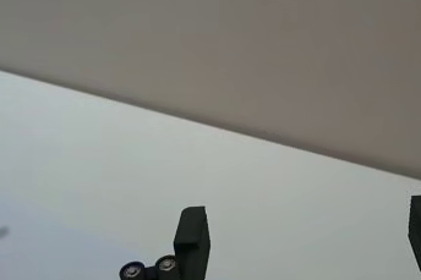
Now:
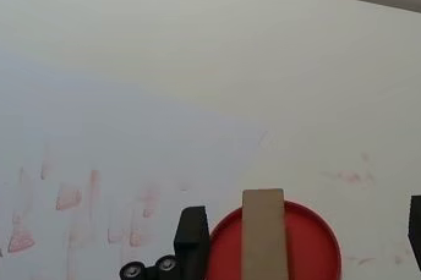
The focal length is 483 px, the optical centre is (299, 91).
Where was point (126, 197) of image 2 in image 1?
out of view
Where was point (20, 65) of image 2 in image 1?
[64, 240]
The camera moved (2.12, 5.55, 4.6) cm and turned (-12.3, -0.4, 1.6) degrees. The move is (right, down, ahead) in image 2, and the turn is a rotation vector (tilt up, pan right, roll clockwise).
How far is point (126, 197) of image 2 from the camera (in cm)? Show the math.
In image 1: out of view, so can't triangulate
Depth: about 26.3 cm
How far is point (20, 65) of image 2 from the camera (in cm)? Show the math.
In image 1: (64, 240)
Lens distortion: small
With the camera's turn undone = (64, 240) rotated by (12.3, 0.4, -1.6) degrees = (81, 138)
Shift in y = 138 - 65 = 73 px
Pixels from centre = 138 - 91 = 47 px
Depth = (focal length * move down - pixels from centre * move ahead) / shift = (483 * 5.55 - 47 * 4.6) / 73 = (2680.65 - 216.2) / 73 = 2464.45 / 73 = 33.8 cm
